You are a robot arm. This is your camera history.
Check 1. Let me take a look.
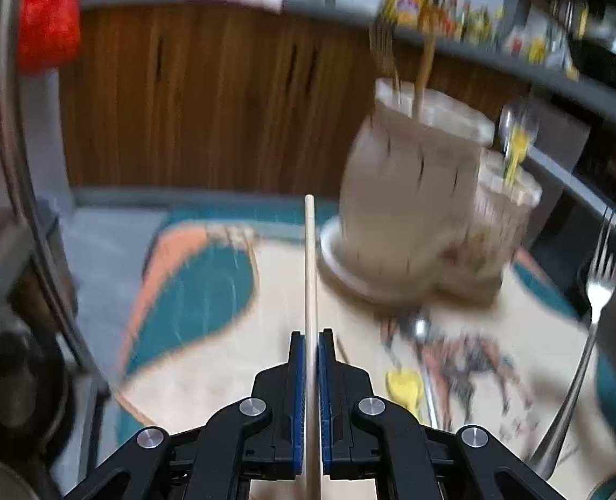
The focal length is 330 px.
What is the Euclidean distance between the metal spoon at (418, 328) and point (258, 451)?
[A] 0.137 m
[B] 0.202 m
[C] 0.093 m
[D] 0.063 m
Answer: [B] 0.202 m
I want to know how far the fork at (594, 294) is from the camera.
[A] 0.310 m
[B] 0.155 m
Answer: [B] 0.155 m
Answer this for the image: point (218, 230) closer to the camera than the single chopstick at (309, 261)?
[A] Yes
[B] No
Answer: [B] No
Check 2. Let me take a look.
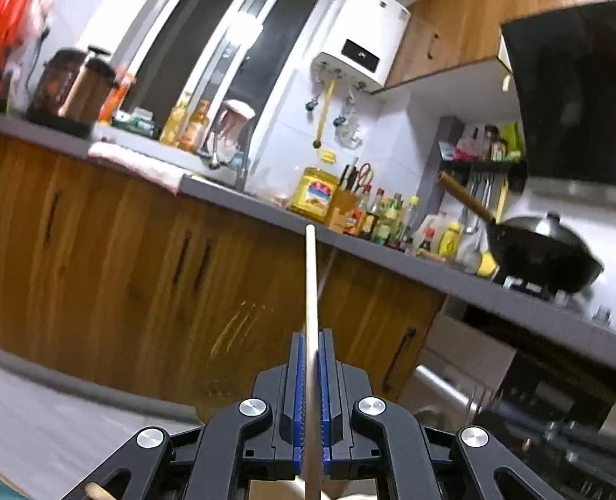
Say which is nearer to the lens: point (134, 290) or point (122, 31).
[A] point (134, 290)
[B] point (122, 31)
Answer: [A] point (134, 290)
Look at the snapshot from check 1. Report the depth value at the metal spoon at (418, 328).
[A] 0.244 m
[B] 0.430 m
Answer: [A] 0.244 m
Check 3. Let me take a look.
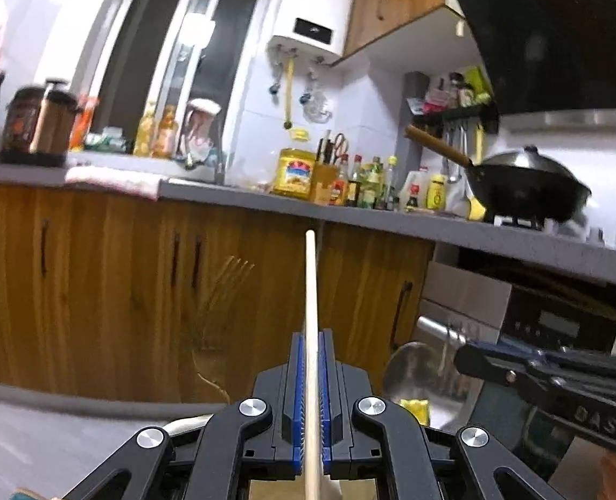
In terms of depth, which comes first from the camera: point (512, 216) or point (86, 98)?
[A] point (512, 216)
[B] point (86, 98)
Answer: [A] point (512, 216)
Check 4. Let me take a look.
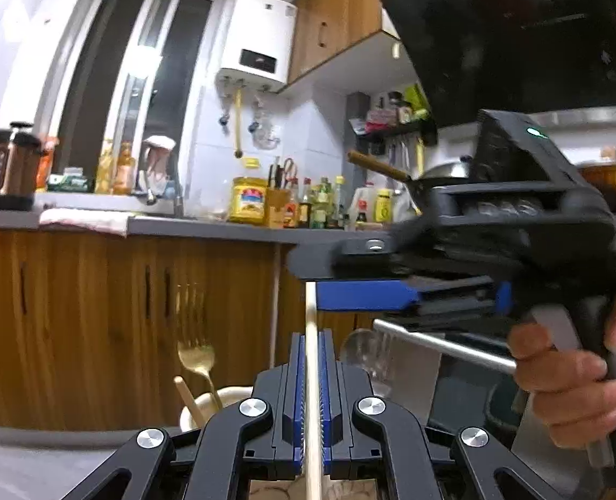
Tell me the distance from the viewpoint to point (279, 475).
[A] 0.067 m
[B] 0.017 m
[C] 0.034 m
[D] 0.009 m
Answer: [A] 0.067 m
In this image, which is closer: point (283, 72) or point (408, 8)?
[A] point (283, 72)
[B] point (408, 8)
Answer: [B] point (408, 8)
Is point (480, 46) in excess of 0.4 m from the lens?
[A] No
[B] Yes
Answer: [B] Yes
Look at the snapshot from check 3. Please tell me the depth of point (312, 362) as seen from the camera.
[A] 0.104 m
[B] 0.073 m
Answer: [A] 0.104 m
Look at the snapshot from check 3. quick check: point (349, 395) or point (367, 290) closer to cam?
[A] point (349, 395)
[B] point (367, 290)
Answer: [A] point (349, 395)
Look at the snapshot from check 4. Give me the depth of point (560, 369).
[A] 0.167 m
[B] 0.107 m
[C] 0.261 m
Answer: [B] 0.107 m
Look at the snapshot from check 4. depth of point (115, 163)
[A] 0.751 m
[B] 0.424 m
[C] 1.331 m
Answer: [C] 1.331 m
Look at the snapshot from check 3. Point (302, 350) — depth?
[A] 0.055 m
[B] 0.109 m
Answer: [B] 0.109 m
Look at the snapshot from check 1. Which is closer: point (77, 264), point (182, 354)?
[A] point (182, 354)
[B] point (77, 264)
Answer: [A] point (182, 354)
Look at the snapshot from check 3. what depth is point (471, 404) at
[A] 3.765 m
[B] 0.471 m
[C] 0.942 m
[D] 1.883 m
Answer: [B] 0.471 m
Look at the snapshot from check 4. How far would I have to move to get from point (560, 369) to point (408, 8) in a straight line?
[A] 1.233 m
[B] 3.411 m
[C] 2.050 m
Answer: [A] 1.233 m
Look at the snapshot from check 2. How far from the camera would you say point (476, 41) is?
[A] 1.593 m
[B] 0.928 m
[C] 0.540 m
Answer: [B] 0.928 m
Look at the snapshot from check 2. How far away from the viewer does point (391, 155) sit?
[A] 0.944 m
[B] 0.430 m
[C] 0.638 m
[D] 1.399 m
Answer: [D] 1.399 m
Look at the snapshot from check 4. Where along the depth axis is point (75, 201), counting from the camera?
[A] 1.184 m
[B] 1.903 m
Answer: [A] 1.184 m
